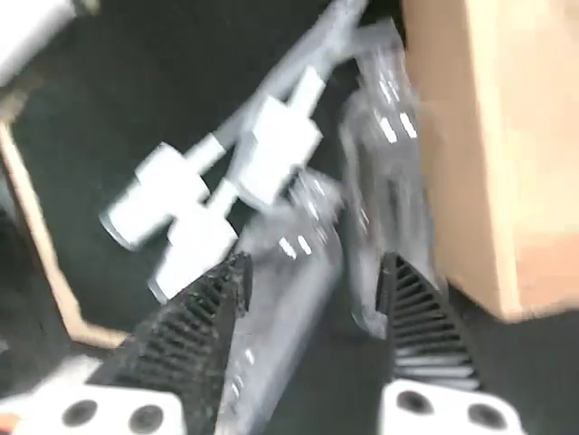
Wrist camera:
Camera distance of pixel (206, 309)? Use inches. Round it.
Around 4 inches.
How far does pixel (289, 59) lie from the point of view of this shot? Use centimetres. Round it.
17 centimetres.
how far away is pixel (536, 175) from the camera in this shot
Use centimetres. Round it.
The depth is 19 centimetres.
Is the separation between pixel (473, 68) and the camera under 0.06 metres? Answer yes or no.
No.
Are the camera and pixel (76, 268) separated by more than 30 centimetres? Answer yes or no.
No.
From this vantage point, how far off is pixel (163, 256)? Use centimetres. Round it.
The camera is 19 centimetres from pixel (163, 256).
